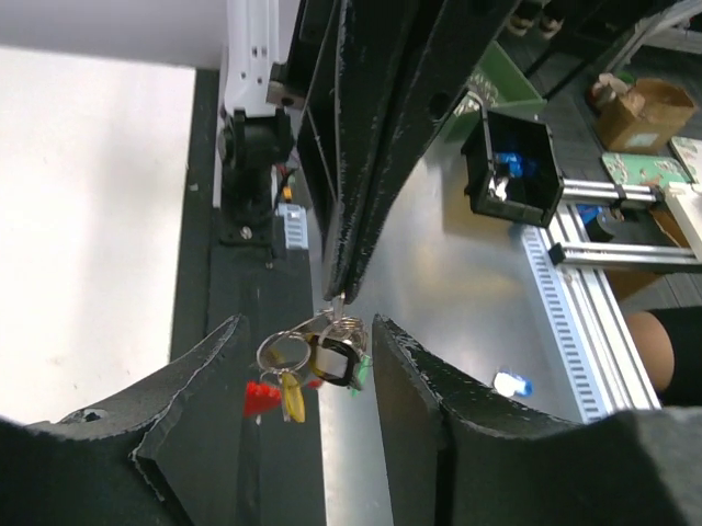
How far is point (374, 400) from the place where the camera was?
55.2cm

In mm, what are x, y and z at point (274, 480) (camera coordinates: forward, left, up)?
(476, 78, -221)

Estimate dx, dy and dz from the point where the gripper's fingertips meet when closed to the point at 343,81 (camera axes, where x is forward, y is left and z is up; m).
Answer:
(0.012, -0.009, 0.081)

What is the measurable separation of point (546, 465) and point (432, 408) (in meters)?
0.035

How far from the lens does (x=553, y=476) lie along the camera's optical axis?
4.5cm

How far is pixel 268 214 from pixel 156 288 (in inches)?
6.80

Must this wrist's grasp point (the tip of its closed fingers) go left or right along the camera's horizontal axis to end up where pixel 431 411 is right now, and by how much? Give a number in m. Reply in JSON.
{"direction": "right", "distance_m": 0.025}

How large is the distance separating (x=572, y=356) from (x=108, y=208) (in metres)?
0.644

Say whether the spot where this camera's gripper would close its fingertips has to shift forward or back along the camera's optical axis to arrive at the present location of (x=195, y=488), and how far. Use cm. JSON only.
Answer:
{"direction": "back", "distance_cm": 6.9}

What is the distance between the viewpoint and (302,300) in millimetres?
590

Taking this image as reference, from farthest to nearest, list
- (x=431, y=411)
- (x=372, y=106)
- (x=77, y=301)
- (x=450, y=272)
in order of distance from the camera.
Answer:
1. (x=450, y=272)
2. (x=77, y=301)
3. (x=372, y=106)
4. (x=431, y=411)

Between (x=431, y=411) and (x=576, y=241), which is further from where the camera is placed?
(x=576, y=241)

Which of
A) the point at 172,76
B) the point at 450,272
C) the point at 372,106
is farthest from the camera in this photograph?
the point at 172,76

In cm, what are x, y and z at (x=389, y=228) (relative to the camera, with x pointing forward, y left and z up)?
(69.1, -5.5, 5.0)

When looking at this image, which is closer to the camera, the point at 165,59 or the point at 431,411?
the point at 431,411

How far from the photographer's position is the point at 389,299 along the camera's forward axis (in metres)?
0.629

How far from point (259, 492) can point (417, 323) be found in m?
0.279

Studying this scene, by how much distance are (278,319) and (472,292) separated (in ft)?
0.906

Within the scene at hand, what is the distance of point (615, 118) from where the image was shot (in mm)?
2308

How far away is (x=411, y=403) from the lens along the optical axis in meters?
0.090

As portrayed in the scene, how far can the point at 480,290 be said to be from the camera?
2.223ft

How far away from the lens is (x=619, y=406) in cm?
63.9

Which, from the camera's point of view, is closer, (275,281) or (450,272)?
(275,281)

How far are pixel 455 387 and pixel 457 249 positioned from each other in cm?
63.0

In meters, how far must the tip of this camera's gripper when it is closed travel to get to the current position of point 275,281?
0.453

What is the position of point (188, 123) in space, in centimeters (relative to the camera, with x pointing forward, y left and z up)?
(69.5, 24.3, 20.9)

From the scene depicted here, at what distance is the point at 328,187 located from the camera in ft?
0.663
